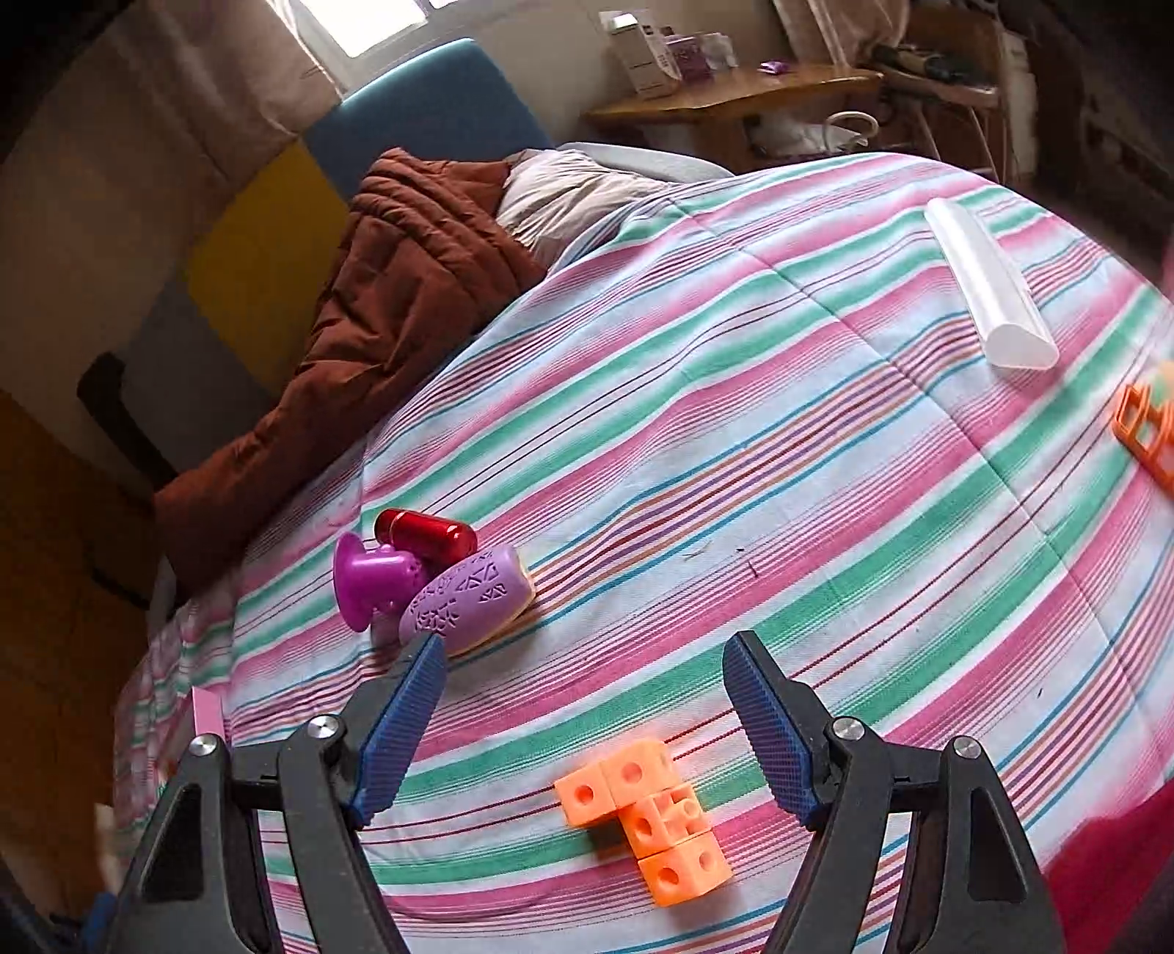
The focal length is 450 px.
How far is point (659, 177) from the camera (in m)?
0.425
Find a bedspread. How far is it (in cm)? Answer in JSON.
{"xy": [734, 439], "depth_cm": 20.2}
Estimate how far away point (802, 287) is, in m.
0.229
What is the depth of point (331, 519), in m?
0.312
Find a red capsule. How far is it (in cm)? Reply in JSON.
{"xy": [425, 533], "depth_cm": 22.8}
